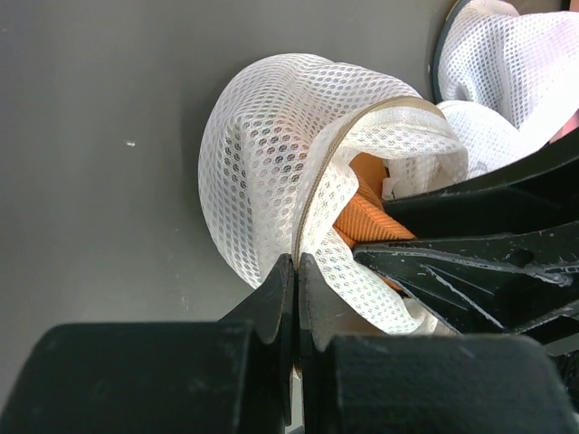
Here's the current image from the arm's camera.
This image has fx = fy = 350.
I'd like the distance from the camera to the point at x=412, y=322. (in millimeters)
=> 190mm.
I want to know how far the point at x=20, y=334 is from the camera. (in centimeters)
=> 16.4cm.
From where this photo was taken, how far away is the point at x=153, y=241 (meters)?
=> 0.195m.
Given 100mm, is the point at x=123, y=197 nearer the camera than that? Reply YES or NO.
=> NO.
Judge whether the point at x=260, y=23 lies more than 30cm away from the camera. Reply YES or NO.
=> NO.
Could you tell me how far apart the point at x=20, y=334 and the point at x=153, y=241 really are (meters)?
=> 0.072m.
